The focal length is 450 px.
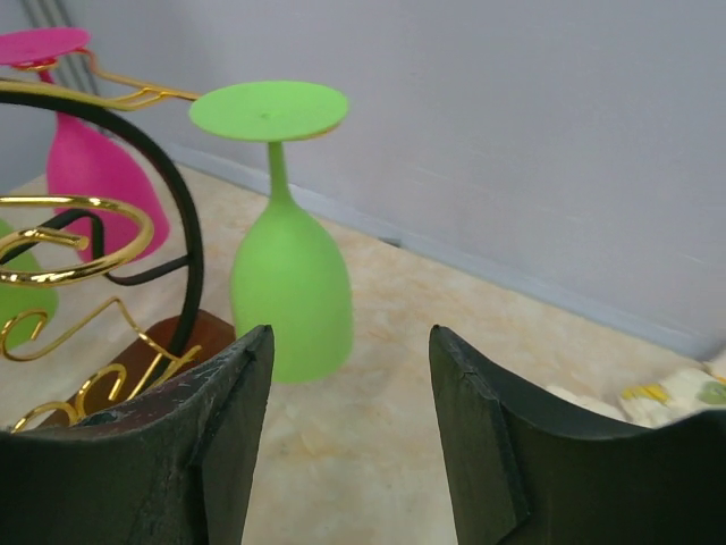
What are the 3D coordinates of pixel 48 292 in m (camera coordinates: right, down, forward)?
(-0.224, 0.012, 0.313)

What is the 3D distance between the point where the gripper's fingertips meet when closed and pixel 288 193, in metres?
0.123

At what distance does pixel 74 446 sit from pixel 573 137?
16.50 inches

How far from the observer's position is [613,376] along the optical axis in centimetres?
40.3

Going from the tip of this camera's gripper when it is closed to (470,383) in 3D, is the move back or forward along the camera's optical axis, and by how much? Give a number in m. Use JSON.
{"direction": "back", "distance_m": 0.051}

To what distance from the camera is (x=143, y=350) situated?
406mm

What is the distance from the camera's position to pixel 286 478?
341 millimetres

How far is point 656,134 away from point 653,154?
0.017 metres

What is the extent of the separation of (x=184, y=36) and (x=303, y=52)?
0.598ft

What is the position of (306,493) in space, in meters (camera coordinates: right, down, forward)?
(-0.042, 0.164, 0.334)

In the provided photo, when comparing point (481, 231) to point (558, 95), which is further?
point (481, 231)

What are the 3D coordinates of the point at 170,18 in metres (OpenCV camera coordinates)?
(-0.235, -0.314, 0.537)

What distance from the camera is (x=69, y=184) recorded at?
0.334 meters

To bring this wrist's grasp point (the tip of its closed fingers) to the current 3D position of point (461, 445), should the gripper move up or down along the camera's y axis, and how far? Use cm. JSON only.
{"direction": "down", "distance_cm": 2.1}

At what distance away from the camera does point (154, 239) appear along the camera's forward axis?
0.396 m

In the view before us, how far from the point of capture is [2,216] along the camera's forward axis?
571 millimetres

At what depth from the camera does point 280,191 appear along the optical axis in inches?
9.46

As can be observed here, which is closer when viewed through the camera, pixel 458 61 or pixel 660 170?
pixel 660 170

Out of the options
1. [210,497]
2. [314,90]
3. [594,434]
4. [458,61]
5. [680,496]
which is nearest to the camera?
[680,496]

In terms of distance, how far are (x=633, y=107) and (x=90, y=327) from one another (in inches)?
20.78

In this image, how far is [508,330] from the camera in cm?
44.0

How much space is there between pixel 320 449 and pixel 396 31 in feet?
1.222

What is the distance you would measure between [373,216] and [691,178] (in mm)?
325

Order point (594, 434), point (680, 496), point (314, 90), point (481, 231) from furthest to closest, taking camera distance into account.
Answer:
point (481, 231) → point (314, 90) → point (594, 434) → point (680, 496)

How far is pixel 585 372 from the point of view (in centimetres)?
40.6

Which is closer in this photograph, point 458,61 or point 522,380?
point 522,380

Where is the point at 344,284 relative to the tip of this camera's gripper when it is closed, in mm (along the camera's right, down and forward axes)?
(-8, -15, 126)
